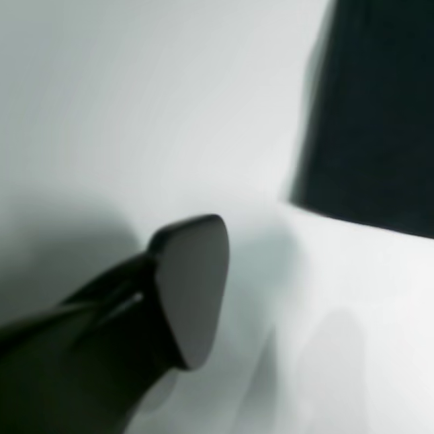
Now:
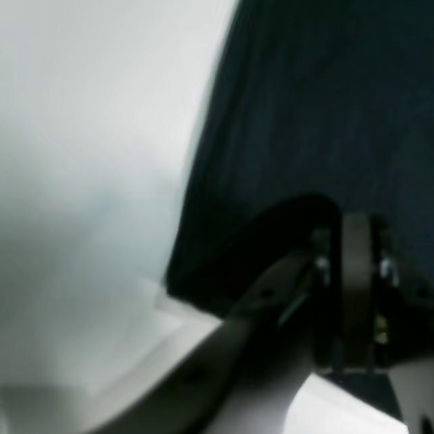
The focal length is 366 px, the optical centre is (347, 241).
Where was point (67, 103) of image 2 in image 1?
[265, 15]
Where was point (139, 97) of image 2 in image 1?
[314, 12]
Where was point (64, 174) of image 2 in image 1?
[264, 61]
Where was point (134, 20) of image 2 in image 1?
out of view
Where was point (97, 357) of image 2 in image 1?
[287, 194]
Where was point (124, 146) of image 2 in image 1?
[305, 44]
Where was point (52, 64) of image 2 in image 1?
out of view
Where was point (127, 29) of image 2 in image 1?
out of view
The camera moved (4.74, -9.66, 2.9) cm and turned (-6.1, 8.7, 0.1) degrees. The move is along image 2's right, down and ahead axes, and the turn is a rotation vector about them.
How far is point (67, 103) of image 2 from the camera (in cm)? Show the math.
Match in image 1: (265, 15)
Lens distortion: small
Without the rotation = (265, 15) rotated by (6.1, -8.7, -0.1) degrees = (194, -56)
Disparity in y = -56 - 103 = -159 px
Pixels from centre = -56 - 241 = -297 px
Depth = (focal length × move down - pixels from centre × move ahead) / disparity = (366 × (-9.66) - (-297) × 2.9) / (-159) = (-3535.56 - (-861.3)) / (-159) = -2674.26 / (-159) = 16.8 cm
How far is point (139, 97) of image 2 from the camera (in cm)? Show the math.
Match in image 1: (314, 12)
Lens distortion: small
Without the rotation = (314, 12) rotated by (6.1, -8.7, -0.1) degrees = (251, -54)
Disparity in y = -54 - 97 = -151 px
Pixels from centre = -54 - 241 = -295 px
Depth = (focal length × move down - pixels from centre × move ahead) / disparity = (366 × (-9.66) - (-295) × 2.9) / (-151) = (-3535.56 - (-855.5)) / (-151) = -2680.06 / (-151) = 17.7 cm
